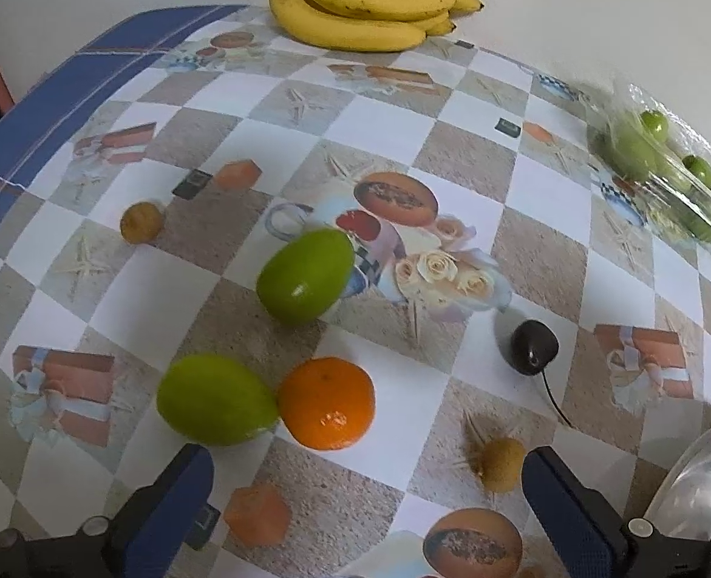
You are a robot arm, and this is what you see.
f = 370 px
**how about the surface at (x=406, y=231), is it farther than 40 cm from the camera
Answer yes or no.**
No

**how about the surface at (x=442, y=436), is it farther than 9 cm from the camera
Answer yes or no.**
Yes

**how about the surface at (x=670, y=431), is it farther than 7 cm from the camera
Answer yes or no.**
Yes

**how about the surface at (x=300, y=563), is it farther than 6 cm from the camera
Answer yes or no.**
Yes

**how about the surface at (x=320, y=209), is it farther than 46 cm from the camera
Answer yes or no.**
No

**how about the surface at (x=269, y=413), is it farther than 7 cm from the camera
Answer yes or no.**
Yes

